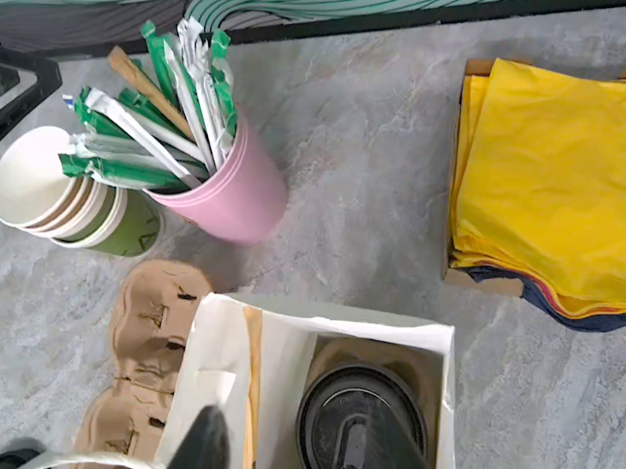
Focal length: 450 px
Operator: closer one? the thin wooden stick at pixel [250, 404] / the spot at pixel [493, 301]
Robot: the thin wooden stick at pixel [250, 404]
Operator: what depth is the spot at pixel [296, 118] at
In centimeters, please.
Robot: approximately 53.2 centimeters
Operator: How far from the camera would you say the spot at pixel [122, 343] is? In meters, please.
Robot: approximately 0.439 meters
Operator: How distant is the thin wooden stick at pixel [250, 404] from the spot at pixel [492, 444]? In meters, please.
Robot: approximately 0.240 meters
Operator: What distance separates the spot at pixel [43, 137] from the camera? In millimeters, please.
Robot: approximately 393 millimeters
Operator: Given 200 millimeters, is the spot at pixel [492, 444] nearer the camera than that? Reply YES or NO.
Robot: NO
